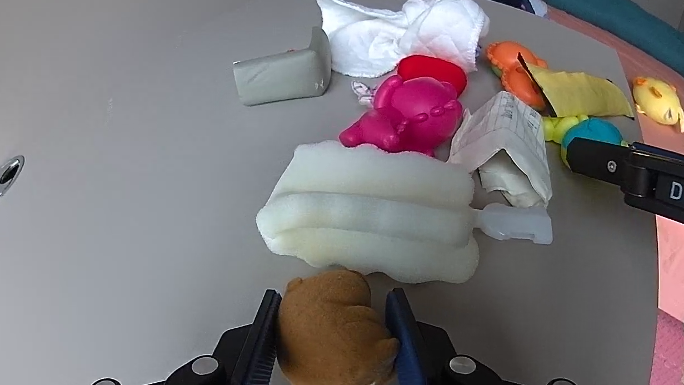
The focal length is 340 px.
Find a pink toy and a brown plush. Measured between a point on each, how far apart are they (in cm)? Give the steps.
Pink toy: pixel (416, 114), depth ≈ 15.2 cm
Brown plush: pixel (335, 348), depth ≈ 9.0 cm
Difference in the image plane ≈ 9.3 cm
Depth difference = 15.2 − 9.0 = 6.2 cm
Distance = √(difference in the image plane² + depth difference²) = √(9.3² + 6.2²) = 11.2 cm
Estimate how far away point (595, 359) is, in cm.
10.5
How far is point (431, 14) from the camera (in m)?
0.187
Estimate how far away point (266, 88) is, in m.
0.203
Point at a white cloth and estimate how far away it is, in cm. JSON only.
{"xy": [369, 39], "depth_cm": 23.1}
